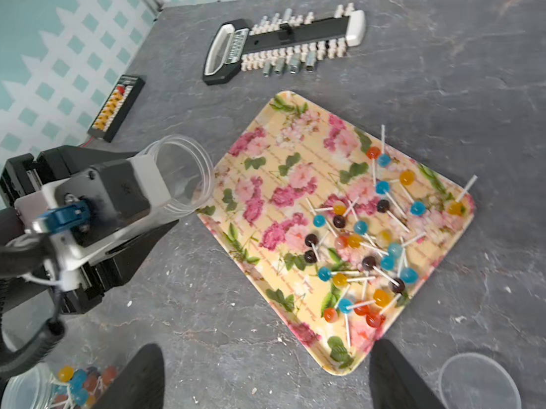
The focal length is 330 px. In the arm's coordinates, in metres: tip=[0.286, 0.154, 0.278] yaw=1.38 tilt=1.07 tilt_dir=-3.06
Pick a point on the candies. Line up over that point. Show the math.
Candies: pixel (360, 243)
Where the gripper would land: (391, 389)
Error right in the image ~ -0.007 m
Error up in the image ~ 0.126 m
Image right, in the arm's axes = (cos(yaw), sin(yaw)) = (cos(1.38), sin(1.38)) = (0.190, 0.982)
Image up, in the arm's axes = (-sin(yaw), cos(yaw)) = (-0.982, 0.190)
Move = error right * image right + error up * image up = -0.007 * (0.190, 0.982) + 0.126 * (-0.982, 0.190) = (-0.125, 0.017) m
Target = tip + move = (0.286, 0.154) + (-0.125, 0.017) = (0.161, 0.171) m
Distance to move = sqrt((-0.125)**2 + 0.017**2) = 0.126 m
Already lined up (within 0.02 m)? 0.126 >= 0.02, so no
